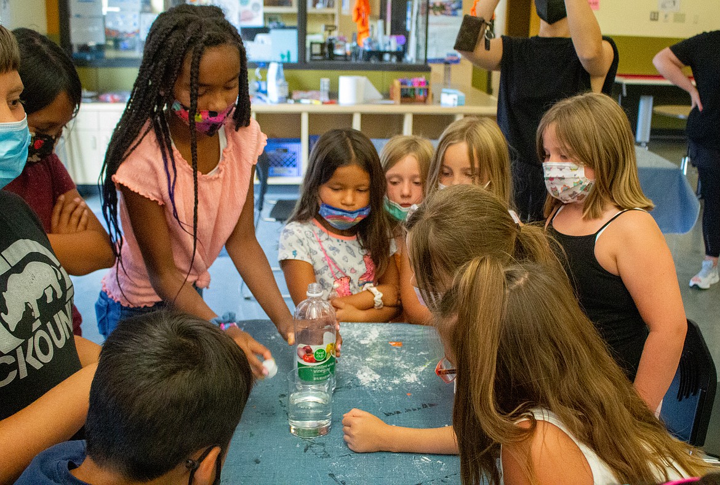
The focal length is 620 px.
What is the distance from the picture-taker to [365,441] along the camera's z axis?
1135 millimetres

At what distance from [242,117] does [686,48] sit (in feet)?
10.5

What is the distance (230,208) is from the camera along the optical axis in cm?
162

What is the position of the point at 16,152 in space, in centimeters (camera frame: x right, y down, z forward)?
(-58, -15, 105)

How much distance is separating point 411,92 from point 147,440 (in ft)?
15.6

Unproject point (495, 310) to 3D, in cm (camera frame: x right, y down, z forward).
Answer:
(21, 11, 96)

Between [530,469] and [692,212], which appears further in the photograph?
[692,212]

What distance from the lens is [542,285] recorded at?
969 mm

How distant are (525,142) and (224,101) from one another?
1.49 metres

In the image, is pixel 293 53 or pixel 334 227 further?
pixel 293 53

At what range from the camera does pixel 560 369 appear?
966 mm

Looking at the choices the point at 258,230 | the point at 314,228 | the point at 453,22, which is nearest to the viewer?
the point at 314,228

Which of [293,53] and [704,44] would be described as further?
[293,53]

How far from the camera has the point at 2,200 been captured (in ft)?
3.39

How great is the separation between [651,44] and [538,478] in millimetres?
8995

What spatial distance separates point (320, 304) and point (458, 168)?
0.72 meters

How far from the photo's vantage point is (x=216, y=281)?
3.92 metres

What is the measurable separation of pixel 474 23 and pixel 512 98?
1.14 feet

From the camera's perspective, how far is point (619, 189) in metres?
1.58

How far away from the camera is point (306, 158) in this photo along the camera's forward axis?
5297mm

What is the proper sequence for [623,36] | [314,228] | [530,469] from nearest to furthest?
[530,469] → [314,228] → [623,36]

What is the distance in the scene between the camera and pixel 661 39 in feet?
27.8

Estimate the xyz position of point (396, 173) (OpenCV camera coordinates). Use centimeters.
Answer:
(13, -24, 216)
